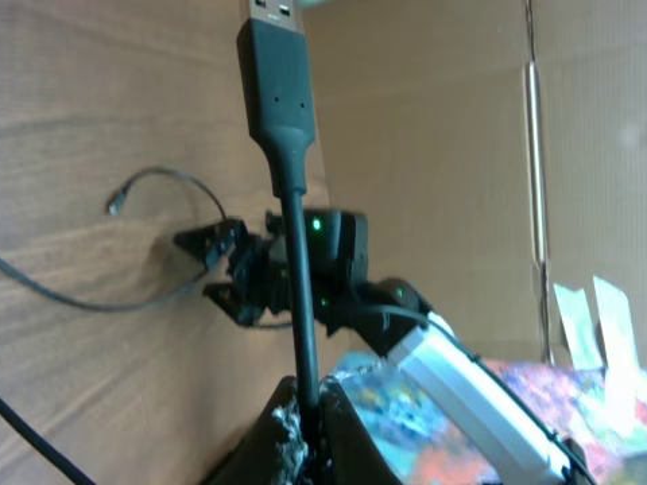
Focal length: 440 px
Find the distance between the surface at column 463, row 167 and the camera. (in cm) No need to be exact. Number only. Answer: 94
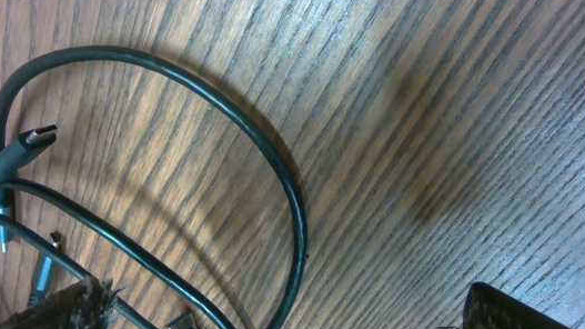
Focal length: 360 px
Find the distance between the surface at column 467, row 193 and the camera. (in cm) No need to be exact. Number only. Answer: 11
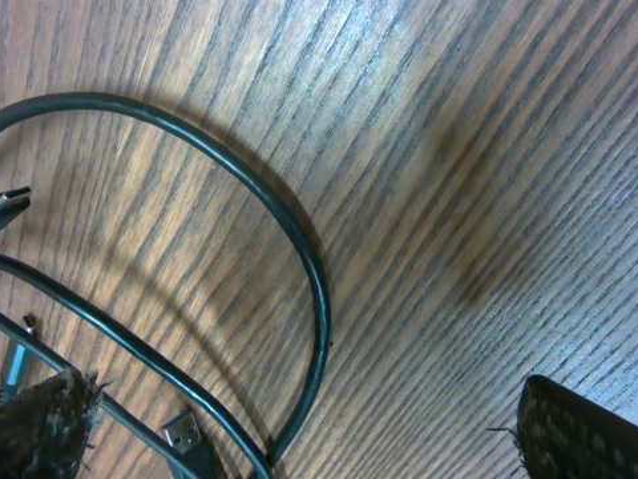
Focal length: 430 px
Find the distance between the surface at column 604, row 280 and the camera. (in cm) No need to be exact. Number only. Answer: 11
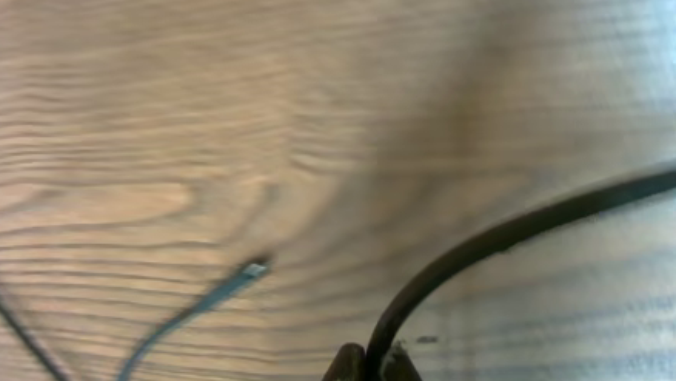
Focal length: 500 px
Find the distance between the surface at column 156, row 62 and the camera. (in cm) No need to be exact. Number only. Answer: 20
